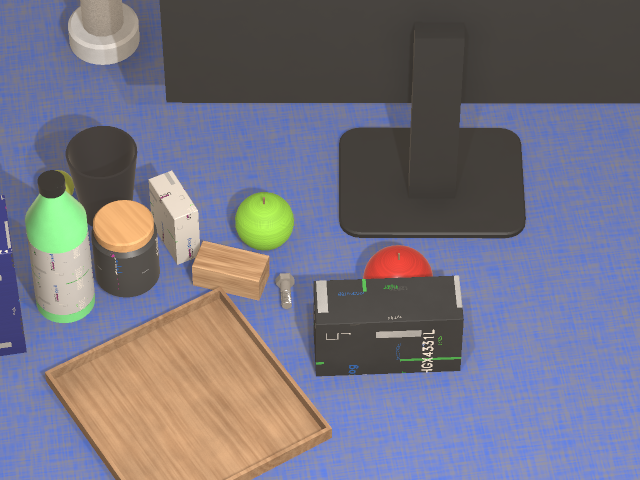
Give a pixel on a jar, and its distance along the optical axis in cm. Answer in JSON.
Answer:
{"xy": [125, 248], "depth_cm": 291.4}

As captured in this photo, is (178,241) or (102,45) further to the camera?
(102,45)

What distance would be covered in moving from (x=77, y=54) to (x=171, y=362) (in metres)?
0.496

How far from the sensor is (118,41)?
3199 millimetres

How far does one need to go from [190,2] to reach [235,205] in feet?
1.028

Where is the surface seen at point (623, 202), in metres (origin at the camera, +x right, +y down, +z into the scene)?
(0.361, -0.045, 3.076)

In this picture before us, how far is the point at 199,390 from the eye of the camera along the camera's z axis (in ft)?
9.496

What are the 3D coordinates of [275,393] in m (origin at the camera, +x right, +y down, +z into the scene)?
(-0.050, 0.171, 2.891)

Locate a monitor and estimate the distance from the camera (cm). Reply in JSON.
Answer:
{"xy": [420, 72], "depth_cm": 290.2}

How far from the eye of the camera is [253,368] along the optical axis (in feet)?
9.560

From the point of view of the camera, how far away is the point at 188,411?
2.876 m

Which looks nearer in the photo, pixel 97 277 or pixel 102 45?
pixel 97 277

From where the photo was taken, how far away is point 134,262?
293.1cm

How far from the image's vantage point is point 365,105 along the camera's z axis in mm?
3178

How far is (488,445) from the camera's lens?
2.849 meters

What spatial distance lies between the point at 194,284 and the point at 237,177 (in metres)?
0.174

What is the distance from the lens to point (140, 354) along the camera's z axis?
2927 mm

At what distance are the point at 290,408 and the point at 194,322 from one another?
0.164 m
